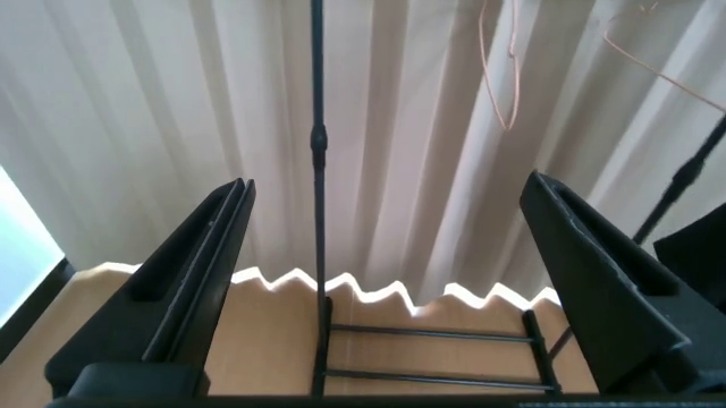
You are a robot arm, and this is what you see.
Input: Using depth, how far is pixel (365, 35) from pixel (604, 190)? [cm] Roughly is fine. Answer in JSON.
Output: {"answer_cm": 80}
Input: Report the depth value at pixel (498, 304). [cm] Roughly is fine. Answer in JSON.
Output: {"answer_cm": 147}
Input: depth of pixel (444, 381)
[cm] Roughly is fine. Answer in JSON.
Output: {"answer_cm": 122}
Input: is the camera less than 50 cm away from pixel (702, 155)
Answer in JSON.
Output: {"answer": false}
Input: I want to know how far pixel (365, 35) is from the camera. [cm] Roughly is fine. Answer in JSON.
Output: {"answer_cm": 86}
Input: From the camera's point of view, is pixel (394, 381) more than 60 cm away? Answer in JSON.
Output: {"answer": true}
